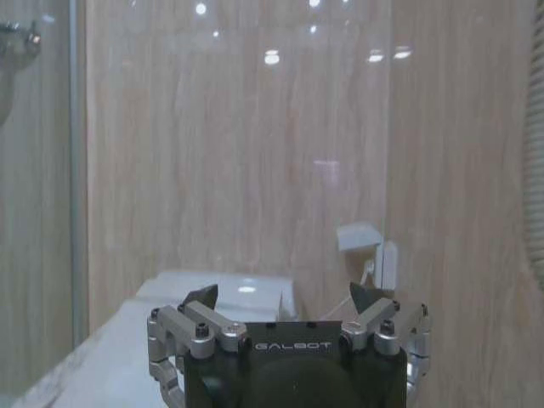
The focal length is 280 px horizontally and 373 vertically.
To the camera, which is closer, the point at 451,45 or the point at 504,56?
the point at 504,56

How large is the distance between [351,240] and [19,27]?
4.010ft

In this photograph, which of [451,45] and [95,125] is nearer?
[451,45]

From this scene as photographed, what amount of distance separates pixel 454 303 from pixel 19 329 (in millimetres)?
1218

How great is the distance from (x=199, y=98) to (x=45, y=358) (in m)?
0.868

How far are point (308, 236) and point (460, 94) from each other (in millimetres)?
556

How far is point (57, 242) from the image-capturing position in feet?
3.155

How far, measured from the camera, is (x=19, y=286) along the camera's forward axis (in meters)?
0.904

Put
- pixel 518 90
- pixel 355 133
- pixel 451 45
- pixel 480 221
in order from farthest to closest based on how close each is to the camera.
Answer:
pixel 355 133 → pixel 451 45 → pixel 480 221 → pixel 518 90

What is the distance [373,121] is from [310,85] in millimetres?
218

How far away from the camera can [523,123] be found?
0.302 metres

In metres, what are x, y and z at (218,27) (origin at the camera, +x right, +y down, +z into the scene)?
(-0.192, -0.454, 0.913)

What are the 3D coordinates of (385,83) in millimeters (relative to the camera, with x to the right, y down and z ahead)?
(340, -291, 846)

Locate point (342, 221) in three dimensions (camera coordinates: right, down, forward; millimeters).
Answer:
(218, 30, 899)

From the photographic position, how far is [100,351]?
1.832 feet

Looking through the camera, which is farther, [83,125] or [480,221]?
[83,125]

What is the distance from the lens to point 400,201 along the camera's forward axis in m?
0.705

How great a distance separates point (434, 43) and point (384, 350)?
56.1 cm

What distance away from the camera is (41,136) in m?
0.940

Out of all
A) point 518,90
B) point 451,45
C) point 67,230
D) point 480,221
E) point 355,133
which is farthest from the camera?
point 67,230

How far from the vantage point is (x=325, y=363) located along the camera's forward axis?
117 millimetres

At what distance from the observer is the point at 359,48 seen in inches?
33.69

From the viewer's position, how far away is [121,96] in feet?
3.213
